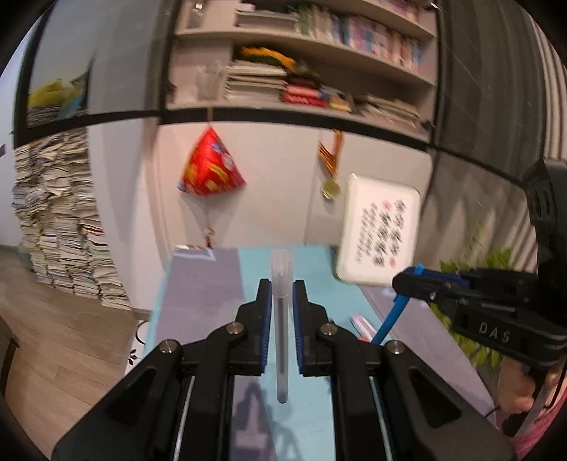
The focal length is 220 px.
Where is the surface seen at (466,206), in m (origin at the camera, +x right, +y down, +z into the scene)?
(0.737, -0.101, 0.650)

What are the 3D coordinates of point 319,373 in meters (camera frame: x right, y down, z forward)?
(0.013, 0.052, 0.067)

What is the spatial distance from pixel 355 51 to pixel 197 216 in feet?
2.64

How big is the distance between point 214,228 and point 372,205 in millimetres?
523

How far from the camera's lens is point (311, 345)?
0.237 feet

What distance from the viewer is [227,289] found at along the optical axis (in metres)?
0.42

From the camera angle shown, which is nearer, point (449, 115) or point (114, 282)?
point (449, 115)

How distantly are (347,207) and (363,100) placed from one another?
0.59 m

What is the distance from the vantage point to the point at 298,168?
681mm

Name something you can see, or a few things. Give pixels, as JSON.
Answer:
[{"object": "clear-capped pen", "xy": [281, 320]}]

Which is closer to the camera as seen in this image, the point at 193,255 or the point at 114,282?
the point at 193,255

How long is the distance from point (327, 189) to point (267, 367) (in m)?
0.59

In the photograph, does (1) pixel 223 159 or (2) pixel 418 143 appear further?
(2) pixel 418 143

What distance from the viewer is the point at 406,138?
0.71 metres

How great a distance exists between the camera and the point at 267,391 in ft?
0.81

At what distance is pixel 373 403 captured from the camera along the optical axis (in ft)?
0.14

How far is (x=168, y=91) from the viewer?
1.671 feet

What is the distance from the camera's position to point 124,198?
553 mm
